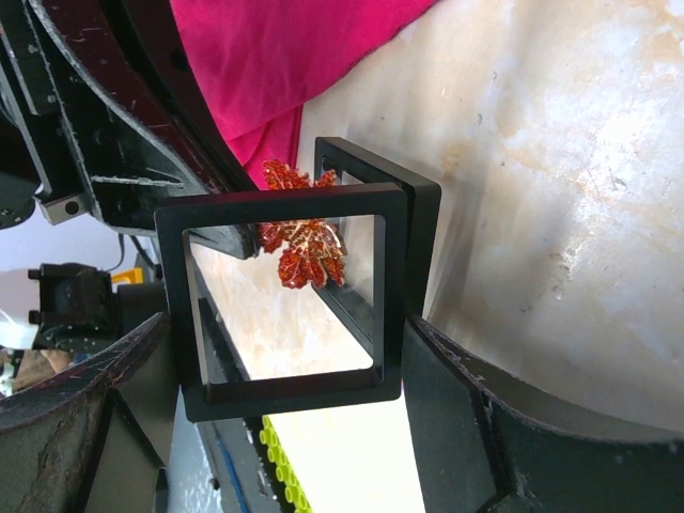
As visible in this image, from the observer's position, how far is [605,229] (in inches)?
4.28

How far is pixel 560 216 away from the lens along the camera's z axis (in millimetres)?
118

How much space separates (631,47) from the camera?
0.102 meters

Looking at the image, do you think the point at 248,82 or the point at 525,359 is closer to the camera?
the point at 525,359

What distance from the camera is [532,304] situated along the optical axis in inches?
4.97

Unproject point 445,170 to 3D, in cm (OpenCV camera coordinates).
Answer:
(3.2, -2.7, 15.1)

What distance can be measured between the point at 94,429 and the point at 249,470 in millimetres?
298

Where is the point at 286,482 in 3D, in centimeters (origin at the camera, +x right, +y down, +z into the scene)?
(-3.7, 15.0, 30.1)

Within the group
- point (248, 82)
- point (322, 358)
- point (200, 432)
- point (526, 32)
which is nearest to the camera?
point (526, 32)

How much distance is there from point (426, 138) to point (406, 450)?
0.115 m

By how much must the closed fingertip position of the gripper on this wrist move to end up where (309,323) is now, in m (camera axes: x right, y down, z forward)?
(-0.001, 0.014, 0.094)

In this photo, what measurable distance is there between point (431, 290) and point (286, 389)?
59 millimetres

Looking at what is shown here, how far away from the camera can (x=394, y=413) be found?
0.599 ft

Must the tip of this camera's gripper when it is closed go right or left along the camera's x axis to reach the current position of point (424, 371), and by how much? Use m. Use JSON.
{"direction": "right", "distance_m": 0.037}

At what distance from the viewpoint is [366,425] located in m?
0.200

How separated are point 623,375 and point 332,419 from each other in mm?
148

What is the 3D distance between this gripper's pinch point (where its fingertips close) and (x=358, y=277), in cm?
3.1

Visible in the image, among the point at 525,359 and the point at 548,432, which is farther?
the point at 525,359

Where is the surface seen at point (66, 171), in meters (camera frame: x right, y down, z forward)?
(-0.117, -0.036, 0.186)

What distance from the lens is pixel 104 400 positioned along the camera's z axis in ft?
0.267

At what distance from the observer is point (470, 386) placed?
3.56 inches

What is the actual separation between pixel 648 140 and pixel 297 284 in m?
0.103

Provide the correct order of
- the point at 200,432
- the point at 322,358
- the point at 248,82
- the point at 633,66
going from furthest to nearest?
the point at 200,432 → the point at 248,82 → the point at 322,358 → the point at 633,66

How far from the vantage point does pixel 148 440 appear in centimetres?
10.1

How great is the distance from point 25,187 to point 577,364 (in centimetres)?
28.6

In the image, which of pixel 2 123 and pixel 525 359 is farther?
pixel 2 123

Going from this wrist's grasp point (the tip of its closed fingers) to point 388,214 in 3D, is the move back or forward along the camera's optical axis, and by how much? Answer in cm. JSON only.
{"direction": "back", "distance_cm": 1.9}
